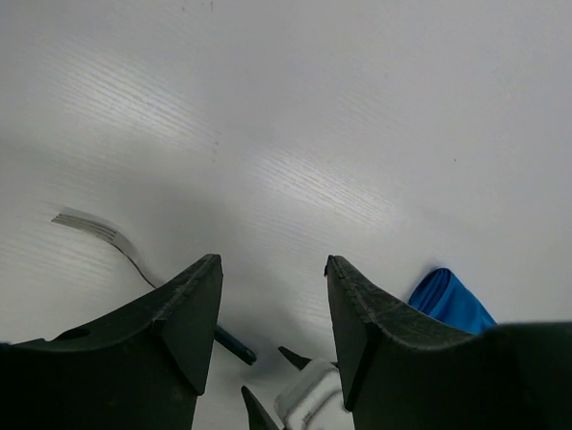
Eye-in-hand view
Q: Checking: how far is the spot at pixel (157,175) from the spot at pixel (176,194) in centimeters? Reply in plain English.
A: I get 2.1 centimeters.
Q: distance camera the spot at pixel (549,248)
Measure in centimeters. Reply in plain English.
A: 49.1 centimeters.
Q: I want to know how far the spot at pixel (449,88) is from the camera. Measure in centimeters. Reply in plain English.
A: That's 38.9 centimeters.
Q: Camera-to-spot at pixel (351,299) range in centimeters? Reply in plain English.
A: That's 9.5 centimeters.
